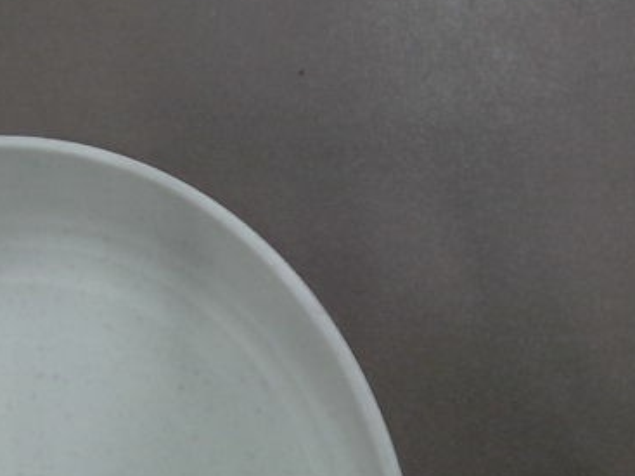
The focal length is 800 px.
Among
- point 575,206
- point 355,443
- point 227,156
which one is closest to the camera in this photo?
point 355,443

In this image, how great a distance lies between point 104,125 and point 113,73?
0.049 ft

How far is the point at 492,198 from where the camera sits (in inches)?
7.22

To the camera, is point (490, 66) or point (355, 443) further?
point (490, 66)

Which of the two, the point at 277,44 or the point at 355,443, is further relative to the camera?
the point at 277,44

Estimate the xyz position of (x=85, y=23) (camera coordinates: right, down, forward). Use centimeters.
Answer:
(-6.3, -5.8, 22.0)

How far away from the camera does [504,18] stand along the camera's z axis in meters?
0.197

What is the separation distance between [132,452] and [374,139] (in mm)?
92

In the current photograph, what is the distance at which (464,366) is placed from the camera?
0.567 ft

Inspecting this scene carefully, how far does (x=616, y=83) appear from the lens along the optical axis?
7.33 inches

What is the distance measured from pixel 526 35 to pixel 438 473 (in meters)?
0.105

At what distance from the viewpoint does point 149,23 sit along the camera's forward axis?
0.216 metres

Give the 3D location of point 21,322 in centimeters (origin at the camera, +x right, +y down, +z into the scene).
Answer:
(-7.1, 2.0, 19.1)

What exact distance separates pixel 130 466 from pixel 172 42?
0.356 feet

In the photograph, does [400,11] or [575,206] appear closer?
[575,206]

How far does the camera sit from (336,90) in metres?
0.199

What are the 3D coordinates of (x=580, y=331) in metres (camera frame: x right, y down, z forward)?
(0.056, 0.020, 0.170)

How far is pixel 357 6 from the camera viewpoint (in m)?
0.206

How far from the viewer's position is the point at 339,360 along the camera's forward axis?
15.9 centimetres

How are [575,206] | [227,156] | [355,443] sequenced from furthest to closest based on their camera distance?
[227,156] → [575,206] → [355,443]

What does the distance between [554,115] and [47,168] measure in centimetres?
11.6

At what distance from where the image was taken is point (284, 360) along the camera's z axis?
169 millimetres
